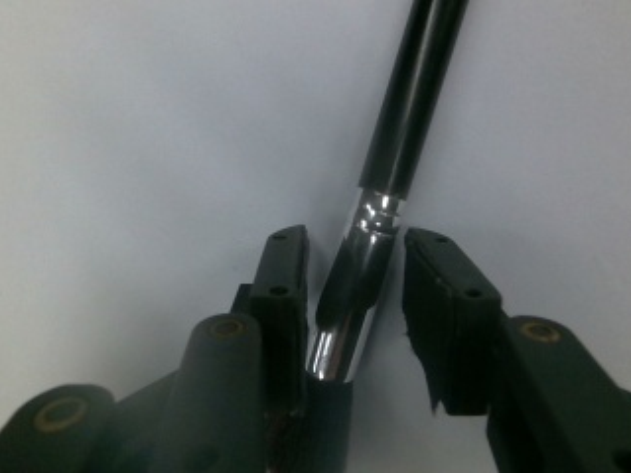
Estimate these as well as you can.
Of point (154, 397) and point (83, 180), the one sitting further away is point (83, 180).
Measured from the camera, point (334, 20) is 10.4 cm away.
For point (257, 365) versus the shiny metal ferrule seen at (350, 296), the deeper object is the shiny metal ferrule seen at (350, 296).
